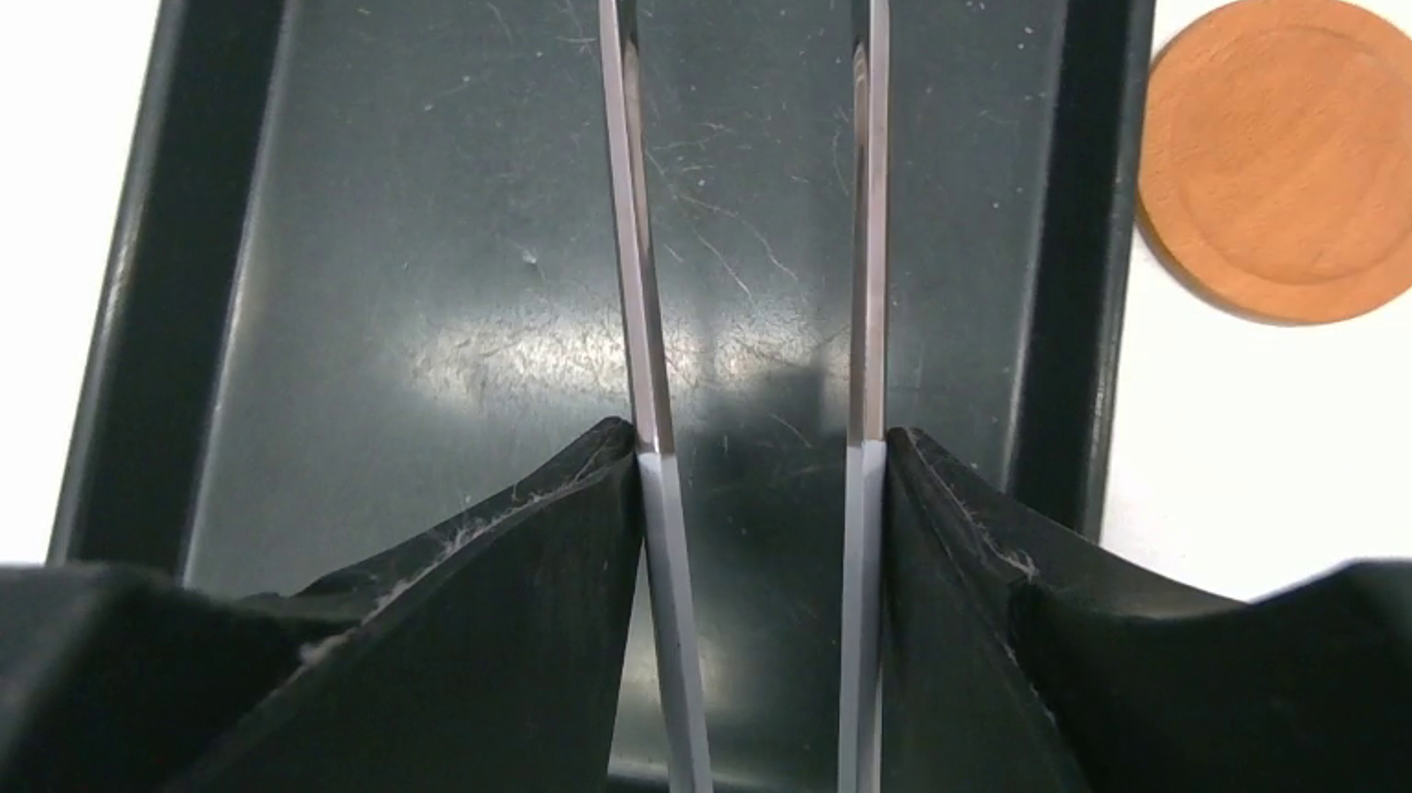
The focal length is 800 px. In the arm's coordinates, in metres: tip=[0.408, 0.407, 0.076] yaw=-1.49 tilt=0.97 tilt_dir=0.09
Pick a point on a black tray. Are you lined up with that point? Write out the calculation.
Black tray: pixel (359, 346)
Spot straight below the gripper: (766, 440)
Gap right in the picture ≈ -0.106 m
Gap up in the picture ≈ 0.024 m
Picture right, in the arm's axes = (cos(yaw), sin(yaw)) = (cos(-1.49), sin(-1.49)) = (0.081, -0.997)
Picture up, in the arm's axes = (-sin(yaw), cos(yaw)) = (0.997, 0.081)
Move = gap right · picture right + gap up · picture up = -0.106 · (0.081, -0.997) + 0.024 · (0.997, 0.081) = (0.015, 0.108) m
New position = tip + move = (0.408, 0.407) + (0.015, 0.108) = (0.423, 0.515) m
Length of the move = √(0.015² + 0.108²) = 0.109 m
Lined up (within 0.02 m)? 0.109 ≥ 0.02, so no
